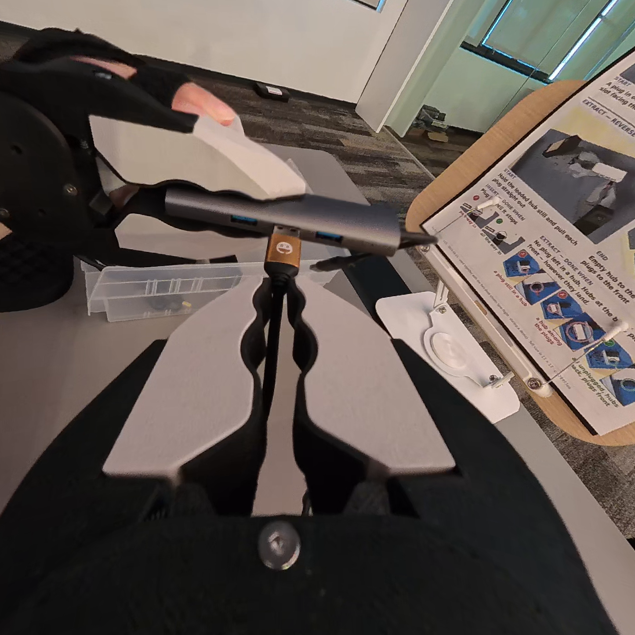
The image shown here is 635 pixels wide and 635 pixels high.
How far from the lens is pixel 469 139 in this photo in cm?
442.5

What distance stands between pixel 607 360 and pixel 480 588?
0.398m

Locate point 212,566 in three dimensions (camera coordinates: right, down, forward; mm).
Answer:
(-15, 34, 49)

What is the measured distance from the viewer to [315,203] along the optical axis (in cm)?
16.6

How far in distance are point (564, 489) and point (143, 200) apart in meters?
0.604

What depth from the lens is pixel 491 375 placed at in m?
0.551

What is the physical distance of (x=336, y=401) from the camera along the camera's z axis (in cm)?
7.9

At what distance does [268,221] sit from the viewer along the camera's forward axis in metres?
0.160

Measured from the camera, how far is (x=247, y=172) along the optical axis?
0.146 meters

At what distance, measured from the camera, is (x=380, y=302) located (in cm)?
57.5

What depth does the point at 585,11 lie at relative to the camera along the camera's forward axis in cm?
389.6

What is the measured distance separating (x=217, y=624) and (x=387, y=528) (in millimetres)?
26

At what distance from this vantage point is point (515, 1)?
3.389 m

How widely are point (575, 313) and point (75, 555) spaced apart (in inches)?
17.27

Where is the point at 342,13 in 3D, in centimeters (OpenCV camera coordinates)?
(17.6, -237.1, 265.2)

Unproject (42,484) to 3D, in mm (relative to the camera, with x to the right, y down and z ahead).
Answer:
(-48, 29, 59)
